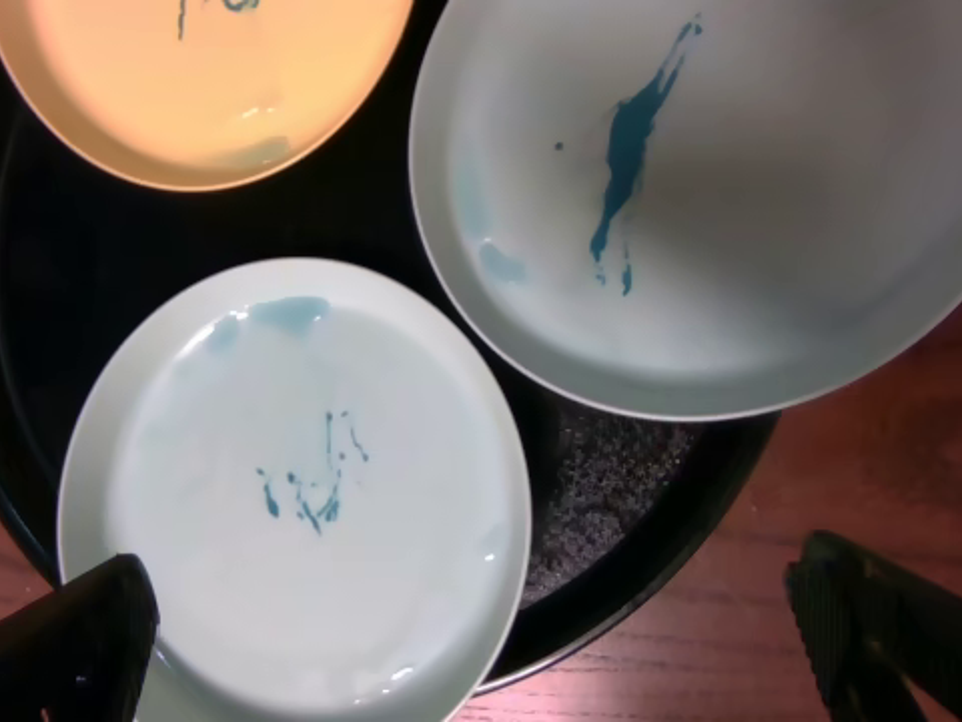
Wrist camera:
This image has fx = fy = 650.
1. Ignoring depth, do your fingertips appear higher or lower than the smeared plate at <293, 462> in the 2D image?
lower
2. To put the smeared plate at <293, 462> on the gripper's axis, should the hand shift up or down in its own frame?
down
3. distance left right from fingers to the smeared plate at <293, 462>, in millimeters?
63 millimeters left
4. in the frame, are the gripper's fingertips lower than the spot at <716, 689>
no
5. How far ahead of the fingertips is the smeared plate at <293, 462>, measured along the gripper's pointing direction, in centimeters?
13.9 centimeters
